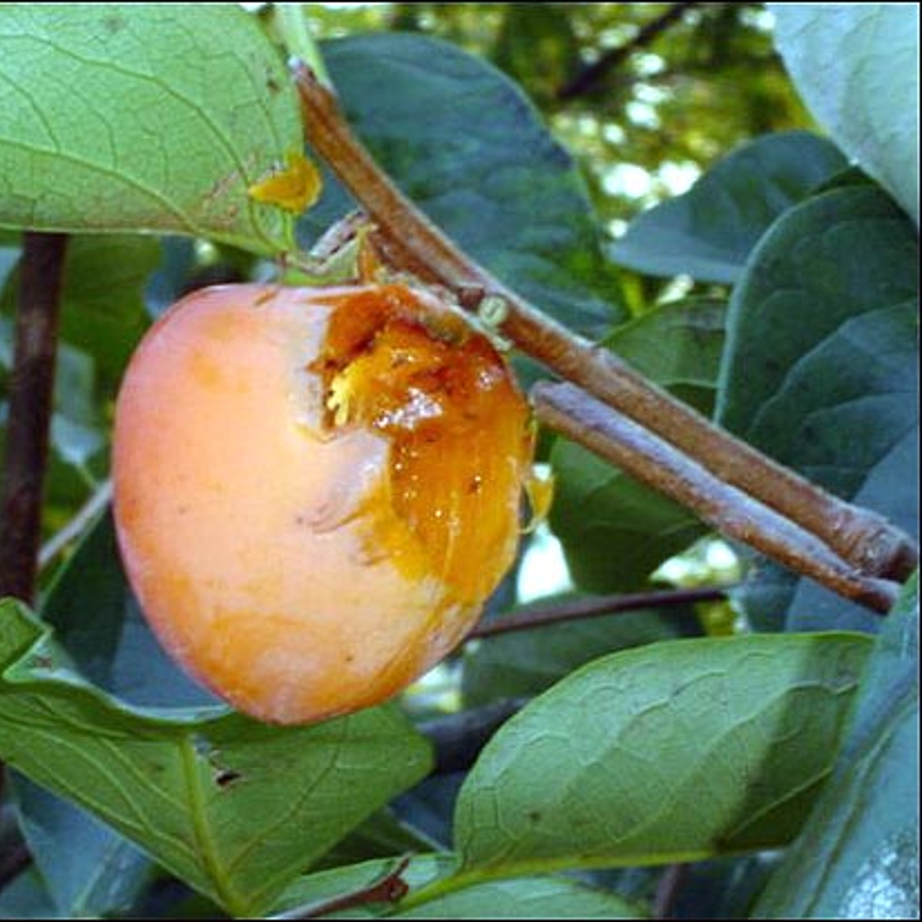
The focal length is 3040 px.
Measured across, the ripe orange persimmon at pixel (315, 492) comes to 6.1cm.
The range from the camera to the large green leaf at pixel (173, 762) is 50.7cm.
